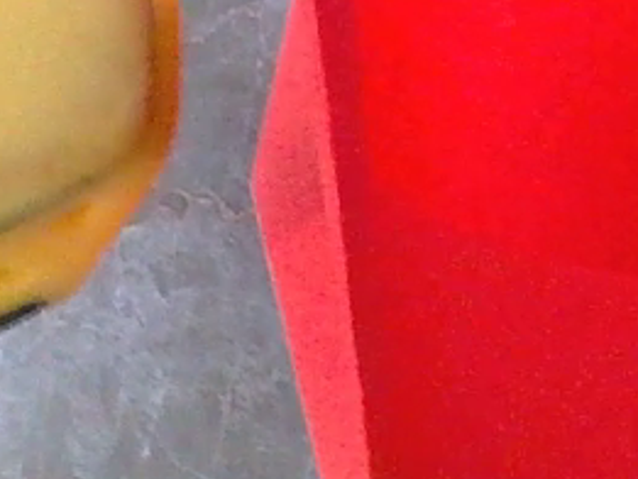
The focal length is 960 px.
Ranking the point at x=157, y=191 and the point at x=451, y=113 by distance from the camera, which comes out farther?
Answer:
point at x=157, y=191
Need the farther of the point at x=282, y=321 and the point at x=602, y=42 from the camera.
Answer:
point at x=282, y=321
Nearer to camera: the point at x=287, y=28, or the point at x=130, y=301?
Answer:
point at x=287, y=28
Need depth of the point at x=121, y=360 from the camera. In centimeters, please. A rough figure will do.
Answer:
19
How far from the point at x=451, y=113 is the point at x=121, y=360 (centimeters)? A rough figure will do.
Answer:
10
